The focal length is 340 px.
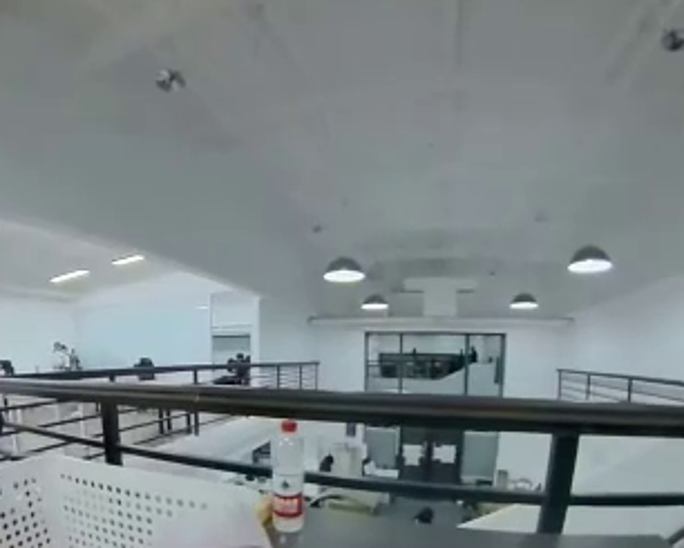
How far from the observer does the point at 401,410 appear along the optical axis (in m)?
0.732

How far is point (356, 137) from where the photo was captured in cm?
387.3

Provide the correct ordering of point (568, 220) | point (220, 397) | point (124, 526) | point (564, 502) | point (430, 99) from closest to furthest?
point (124, 526) < point (564, 502) < point (220, 397) < point (430, 99) < point (568, 220)

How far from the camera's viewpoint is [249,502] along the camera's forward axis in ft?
0.905

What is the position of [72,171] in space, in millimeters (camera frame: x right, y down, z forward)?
(-2051, -971, 2295)

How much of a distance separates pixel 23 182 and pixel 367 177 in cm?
363.2

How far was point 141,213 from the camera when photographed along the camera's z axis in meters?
3.010

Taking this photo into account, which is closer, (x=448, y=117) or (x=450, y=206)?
(x=448, y=117)

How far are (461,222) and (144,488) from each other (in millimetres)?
5493

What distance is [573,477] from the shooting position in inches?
24.80

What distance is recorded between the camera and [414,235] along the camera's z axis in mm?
5769

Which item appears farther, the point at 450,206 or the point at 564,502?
the point at 450,206

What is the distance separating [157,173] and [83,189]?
0.816 metres

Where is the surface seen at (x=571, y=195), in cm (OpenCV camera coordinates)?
(300.4, -118.7, 434.3)

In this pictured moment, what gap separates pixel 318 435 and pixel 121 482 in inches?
325.45

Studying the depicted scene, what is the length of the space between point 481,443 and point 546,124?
6.654 m

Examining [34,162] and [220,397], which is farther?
[34,162]

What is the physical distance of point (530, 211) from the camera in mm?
4810

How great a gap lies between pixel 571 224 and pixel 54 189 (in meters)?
6.184

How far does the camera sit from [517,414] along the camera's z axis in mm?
680

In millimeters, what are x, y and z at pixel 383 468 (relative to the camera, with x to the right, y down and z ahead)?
(1141, 4613, 7281)

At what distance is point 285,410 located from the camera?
0.799 metres

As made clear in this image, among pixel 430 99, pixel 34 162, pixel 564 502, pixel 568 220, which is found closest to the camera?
pixel 564 502
